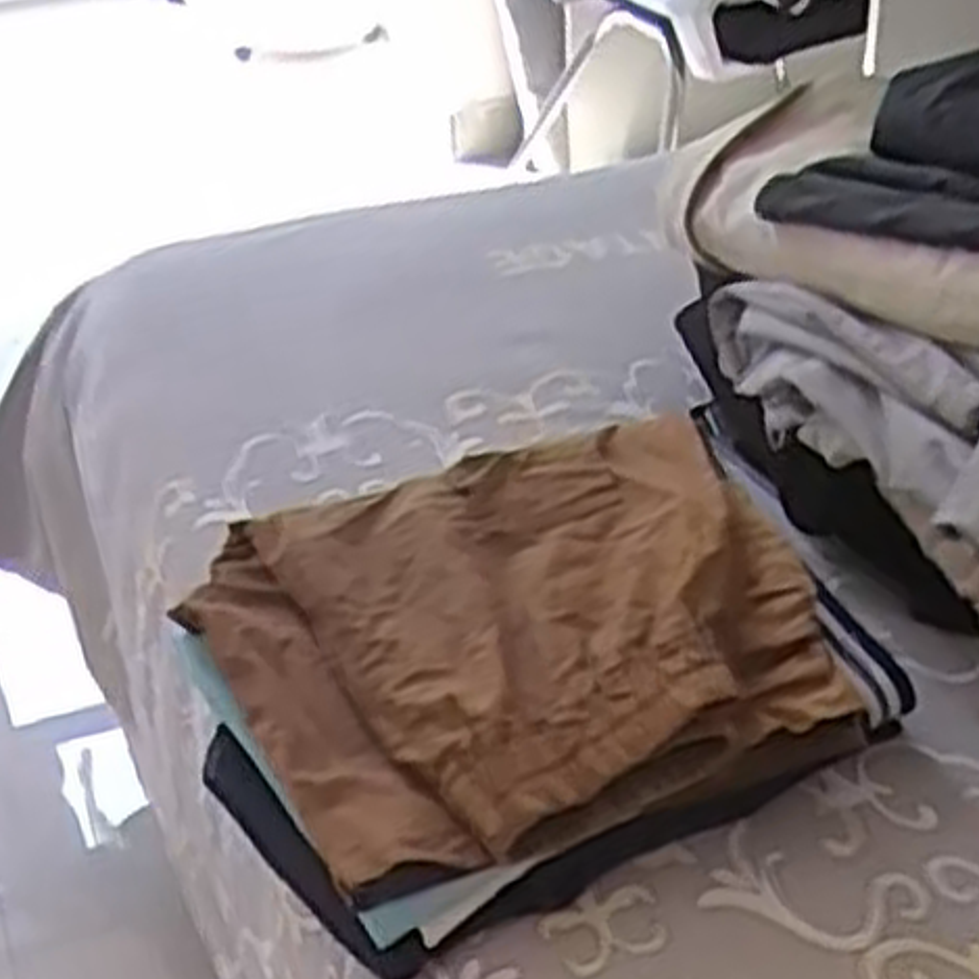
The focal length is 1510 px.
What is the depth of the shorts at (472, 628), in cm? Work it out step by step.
Edges: (250, 732), (798, 550)
Actual span ~ 27.4 cm
Span in the image = sqrt((798 - 250)**2 + (732 - 550)**2) = 577 px
Distance = focal length * actual span / span in the image = 1510 * 27.4 / 577 = 71.7 cm
